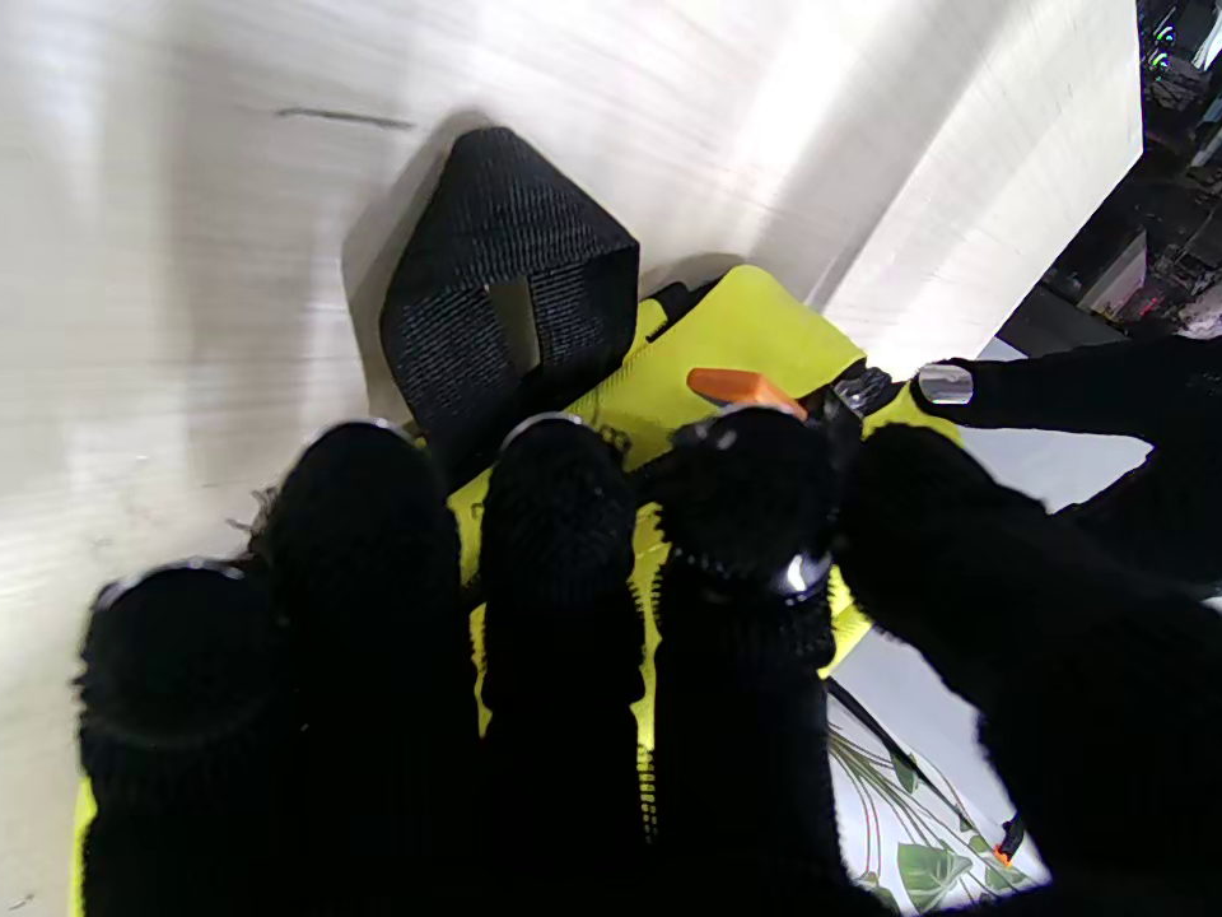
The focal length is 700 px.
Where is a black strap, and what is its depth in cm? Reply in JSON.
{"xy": [513, 227], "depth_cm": 12.0}
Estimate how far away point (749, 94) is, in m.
0.168
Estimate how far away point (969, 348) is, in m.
0.633
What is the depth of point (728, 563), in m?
0.084
